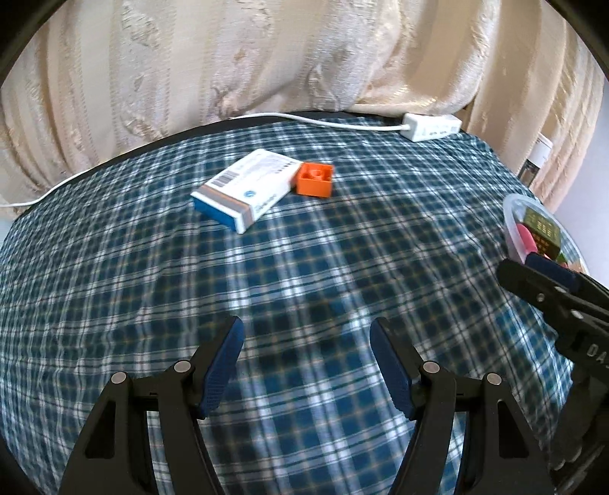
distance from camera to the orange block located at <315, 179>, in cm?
About 21.5 centimetres.
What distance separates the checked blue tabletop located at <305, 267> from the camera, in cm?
About 17.6 centimetres.
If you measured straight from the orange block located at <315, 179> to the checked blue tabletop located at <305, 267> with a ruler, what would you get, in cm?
About 9.1 centimetres.
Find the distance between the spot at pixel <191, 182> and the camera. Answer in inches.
About 9.4 inches.
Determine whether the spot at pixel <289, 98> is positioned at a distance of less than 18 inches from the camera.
Yep.
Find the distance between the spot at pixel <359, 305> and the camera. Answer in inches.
About 6.2 inches.
